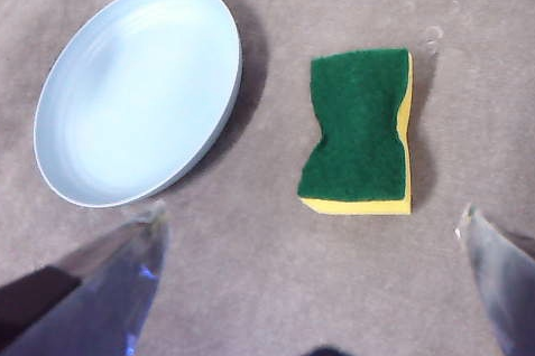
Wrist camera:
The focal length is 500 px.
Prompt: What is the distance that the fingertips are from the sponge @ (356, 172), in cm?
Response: Something like 16.2 centimetres.

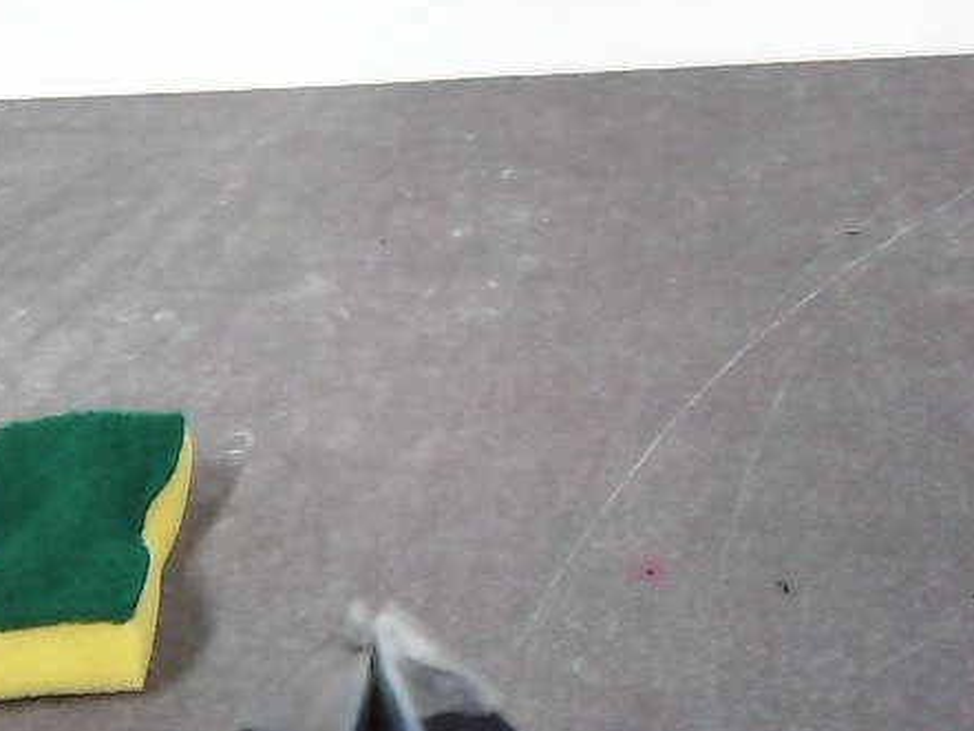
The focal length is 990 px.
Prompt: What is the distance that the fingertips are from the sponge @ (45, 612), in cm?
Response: Something like 15.8 centimetres.

